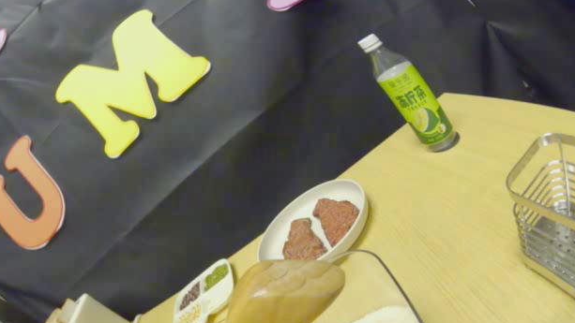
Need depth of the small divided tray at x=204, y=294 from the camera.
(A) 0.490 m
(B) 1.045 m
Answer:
A
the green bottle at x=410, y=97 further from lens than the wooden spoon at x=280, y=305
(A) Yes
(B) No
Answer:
A
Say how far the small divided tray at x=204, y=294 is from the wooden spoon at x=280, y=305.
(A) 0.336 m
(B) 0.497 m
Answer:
B
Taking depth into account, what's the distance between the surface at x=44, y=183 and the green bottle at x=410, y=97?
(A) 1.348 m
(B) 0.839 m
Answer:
B
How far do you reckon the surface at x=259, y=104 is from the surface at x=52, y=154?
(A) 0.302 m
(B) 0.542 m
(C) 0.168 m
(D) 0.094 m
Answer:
B
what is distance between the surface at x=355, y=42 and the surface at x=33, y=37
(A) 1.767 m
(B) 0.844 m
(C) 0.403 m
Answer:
B
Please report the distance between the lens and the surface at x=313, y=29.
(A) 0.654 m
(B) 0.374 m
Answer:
A
